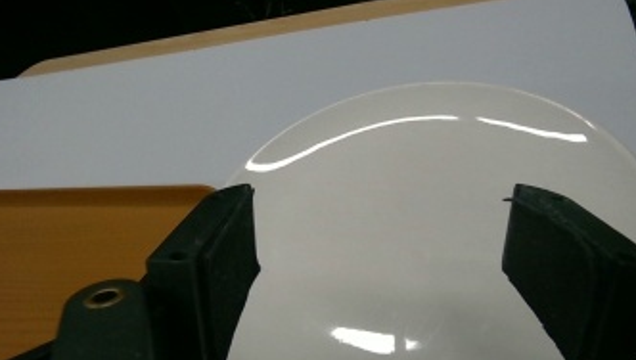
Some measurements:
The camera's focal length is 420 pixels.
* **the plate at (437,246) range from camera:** 184 mm
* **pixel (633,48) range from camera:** 249 mm
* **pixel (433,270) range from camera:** 174 mm
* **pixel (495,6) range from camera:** 340 mm
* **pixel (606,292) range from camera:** 60 mm
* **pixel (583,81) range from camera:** 241 mm
